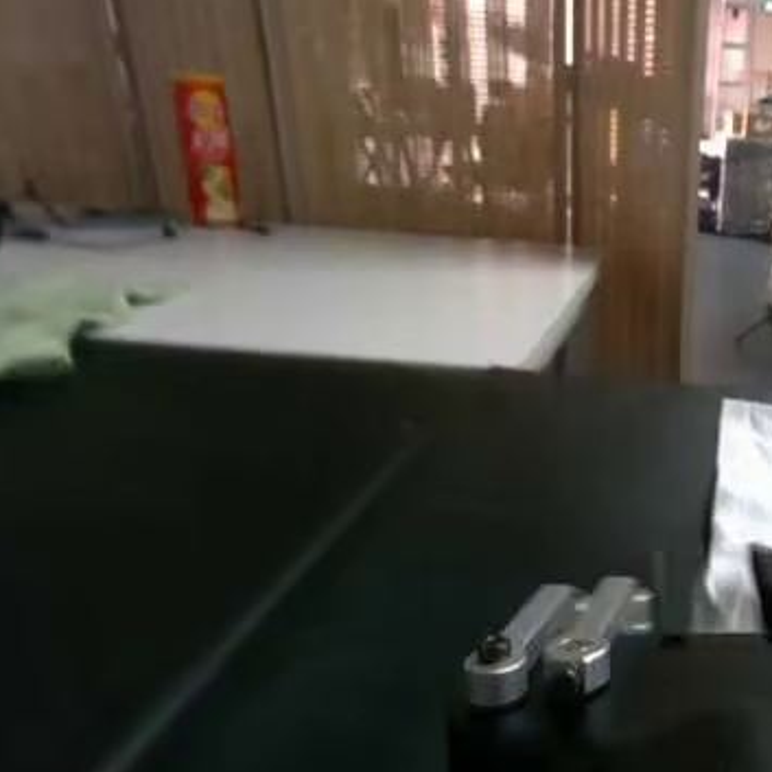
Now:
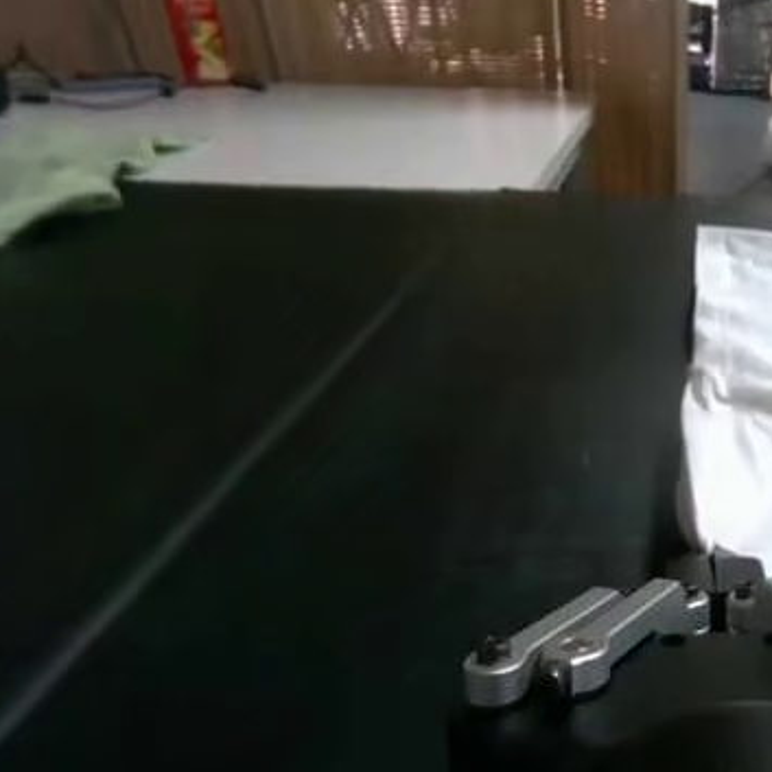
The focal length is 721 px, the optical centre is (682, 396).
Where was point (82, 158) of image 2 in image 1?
[47, 311]
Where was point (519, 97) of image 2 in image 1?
[527, 250]
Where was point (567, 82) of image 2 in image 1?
[576, 226]
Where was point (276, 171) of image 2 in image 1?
[254, 331]
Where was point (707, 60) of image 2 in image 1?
[714, 204]
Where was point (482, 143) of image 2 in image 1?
[479, 304]
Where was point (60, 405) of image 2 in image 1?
out of view
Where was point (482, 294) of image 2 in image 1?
[446, 516]
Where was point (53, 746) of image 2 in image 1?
out of view
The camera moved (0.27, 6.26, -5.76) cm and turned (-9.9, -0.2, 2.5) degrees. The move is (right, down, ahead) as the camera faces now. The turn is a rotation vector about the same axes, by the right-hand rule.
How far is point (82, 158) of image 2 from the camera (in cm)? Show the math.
Same point in image 1: (47, 311)
Lens distortion: too large to triangulate
Estimated depth ≈ 62.1 cm
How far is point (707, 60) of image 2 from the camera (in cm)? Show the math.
Same point in image 1: (714, 204)
Lens distortion: small
Corrected for the turn = (714, 204) rotated by (9.9, 0.2, -2.5) degrees = (707, 61)
Shift in y = 61 - 60 = 1 px, too small to triangulate
Estimated depth ≈ 611.0 cm
